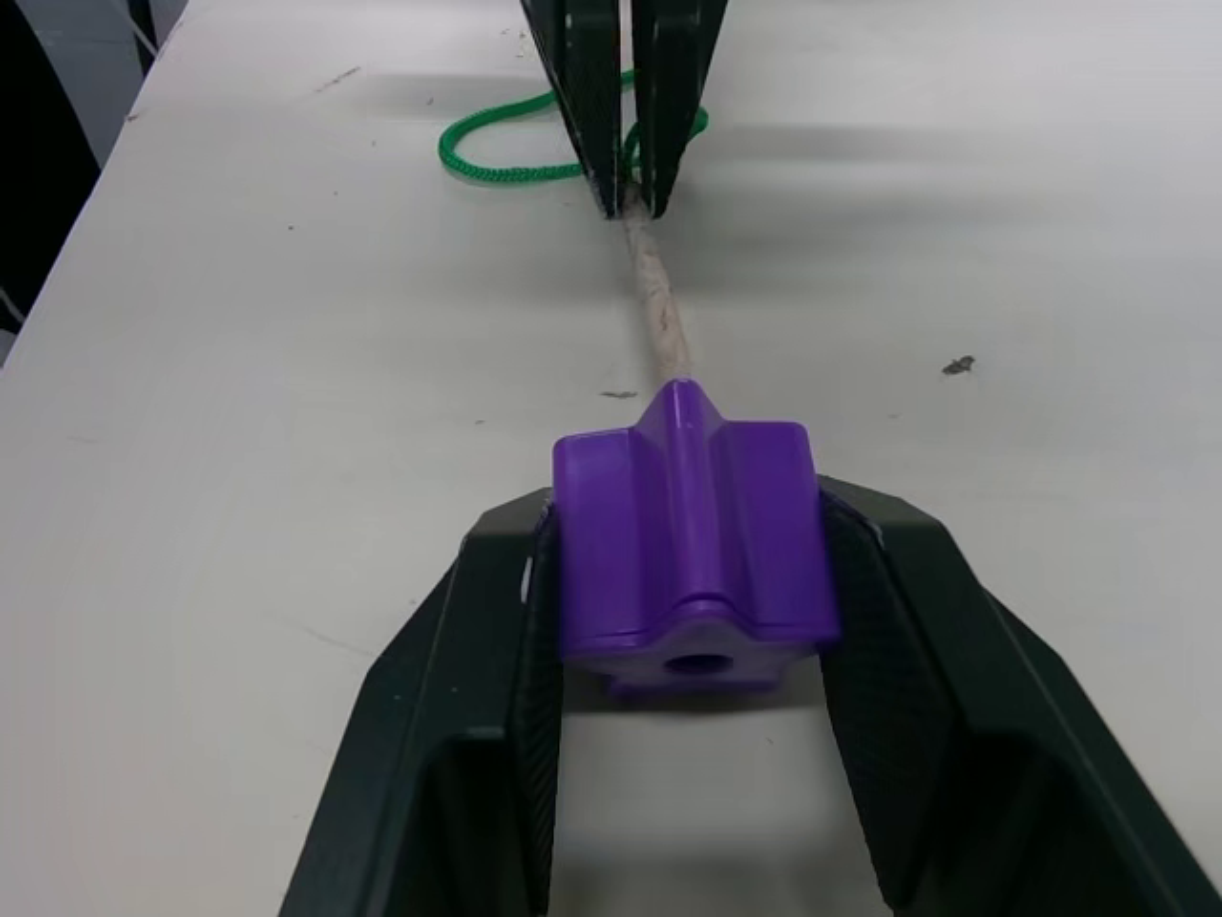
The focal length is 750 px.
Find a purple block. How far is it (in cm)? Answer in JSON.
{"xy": [694, 562], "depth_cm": 7.2}
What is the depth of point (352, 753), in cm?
5.8
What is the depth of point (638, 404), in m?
0.118
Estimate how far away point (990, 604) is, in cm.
6.6
